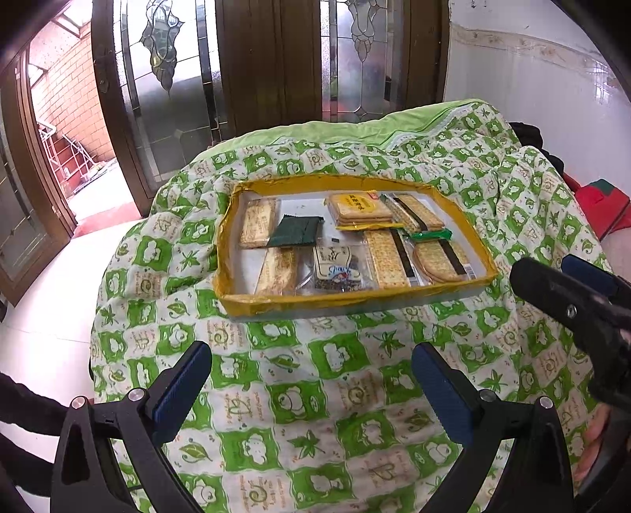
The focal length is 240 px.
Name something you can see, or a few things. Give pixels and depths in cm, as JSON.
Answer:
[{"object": "quilt", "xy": [315, 394], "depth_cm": 17.9}]

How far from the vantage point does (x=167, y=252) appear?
0.788 feet

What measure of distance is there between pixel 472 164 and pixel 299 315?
0.450m

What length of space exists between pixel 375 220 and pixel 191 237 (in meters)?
0.215

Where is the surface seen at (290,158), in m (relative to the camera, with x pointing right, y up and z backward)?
(-0.034, 0.179, -0.354)

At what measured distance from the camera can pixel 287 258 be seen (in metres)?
0.239

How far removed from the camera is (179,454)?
0.431ft

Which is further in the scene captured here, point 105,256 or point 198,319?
point 105,256

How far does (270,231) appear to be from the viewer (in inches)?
10.79

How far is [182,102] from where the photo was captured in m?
0.767

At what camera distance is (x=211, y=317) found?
0.213 metres

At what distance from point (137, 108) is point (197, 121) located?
1.124 feet

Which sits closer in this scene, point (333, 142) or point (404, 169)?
point (404, 169)

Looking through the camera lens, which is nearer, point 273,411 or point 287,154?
point 273,411

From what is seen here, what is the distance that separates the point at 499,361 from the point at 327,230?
0.815 ft

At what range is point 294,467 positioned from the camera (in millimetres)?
139

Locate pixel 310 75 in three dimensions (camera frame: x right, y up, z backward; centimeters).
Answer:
(-0.4, 81.5, -75.9)

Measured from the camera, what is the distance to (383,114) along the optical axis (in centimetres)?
92.4
